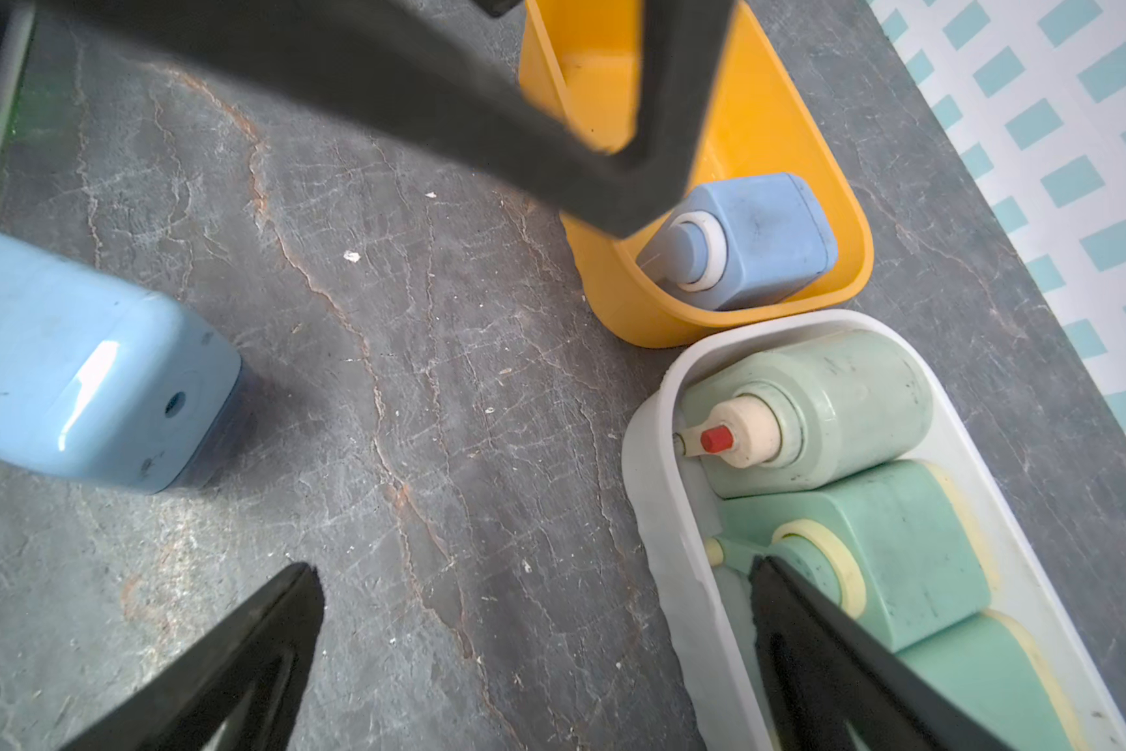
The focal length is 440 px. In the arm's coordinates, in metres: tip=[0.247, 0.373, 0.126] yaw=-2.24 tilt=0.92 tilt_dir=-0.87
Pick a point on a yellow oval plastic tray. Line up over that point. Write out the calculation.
Yellow oval plastic tray: at (582, 35)
Spot straight below the gripper: (469, 579)
Error right in the image ≈ 0.054 m
Error up in the image ≈ 0.331 m
Image right, in the arm's axes = (cos(yaw), sin(yaw)) = (cos(-2.24), sin(-2.24)) = (-0.620, -0.784)
Image up, in the arm's axes = (-sin(yaw), cos(yaw)) = (0.784, -0.620)
Move = error right × image right + error up × image up = 0.054 × (-0.620, -0.784) + 0.331 × (0.784, -0.620) = (0.226, -0.248) m
Goal = tip + move = (0.247, 0.373) + (0.226, -0.248) = (0.473, 0.125) m
Length of the move = √(0.226² + (-0.248)²) = 0.336 m
Lined up before the move (within 0.02 m)? 0.336 ≥ 0.02, so no
